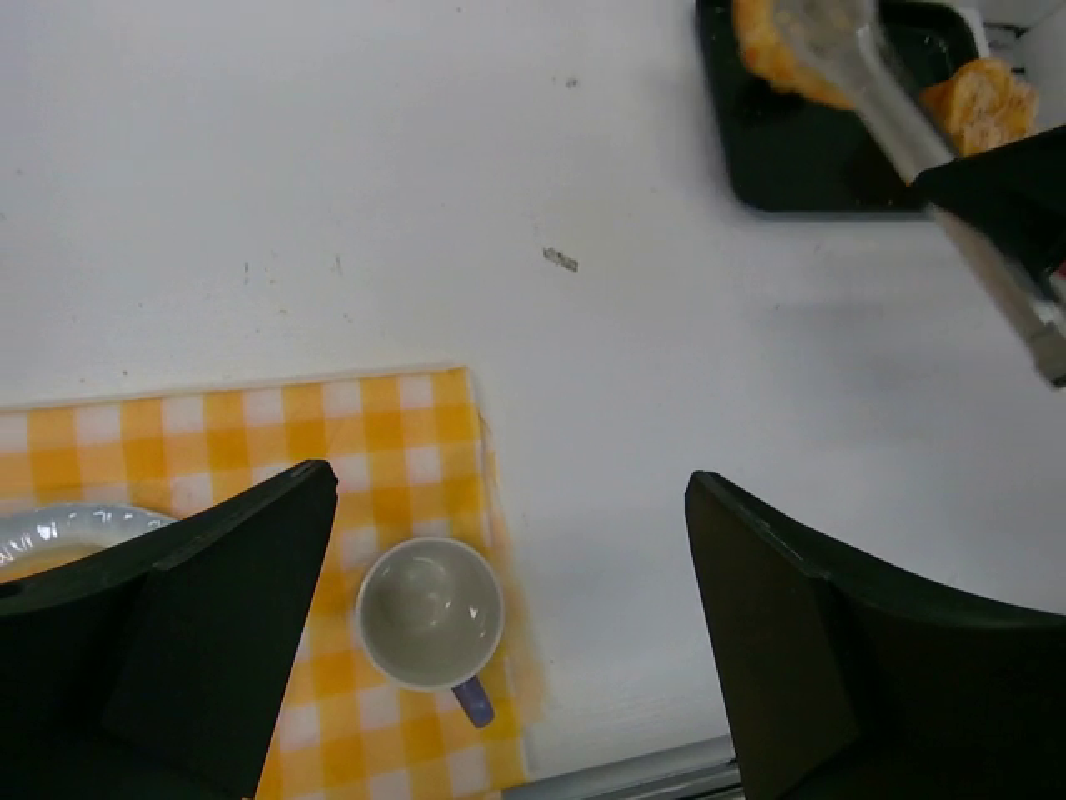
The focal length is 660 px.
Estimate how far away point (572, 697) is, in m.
0.47
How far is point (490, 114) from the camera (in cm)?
53.8
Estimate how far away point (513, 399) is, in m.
0.50
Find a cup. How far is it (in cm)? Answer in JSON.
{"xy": [430, 595], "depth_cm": 41.5}
